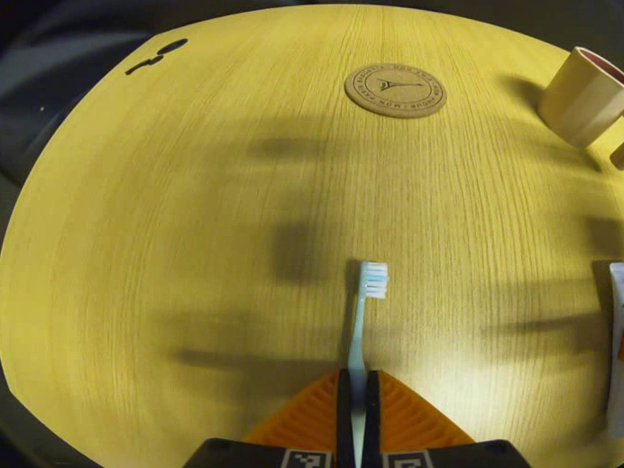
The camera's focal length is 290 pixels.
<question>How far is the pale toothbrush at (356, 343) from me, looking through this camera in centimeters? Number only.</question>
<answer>14.4</answer>
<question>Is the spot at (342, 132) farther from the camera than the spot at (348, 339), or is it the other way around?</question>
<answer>spot at (342, 132)</answer>
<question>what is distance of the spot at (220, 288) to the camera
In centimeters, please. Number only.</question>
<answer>17.4</answer>
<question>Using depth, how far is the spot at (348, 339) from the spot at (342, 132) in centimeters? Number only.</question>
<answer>17.3</answer>
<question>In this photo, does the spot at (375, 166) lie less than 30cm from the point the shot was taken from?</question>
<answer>yep</answer>
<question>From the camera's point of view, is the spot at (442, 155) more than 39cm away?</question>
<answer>nope</answer>
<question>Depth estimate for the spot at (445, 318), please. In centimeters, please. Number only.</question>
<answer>14.8</answer>
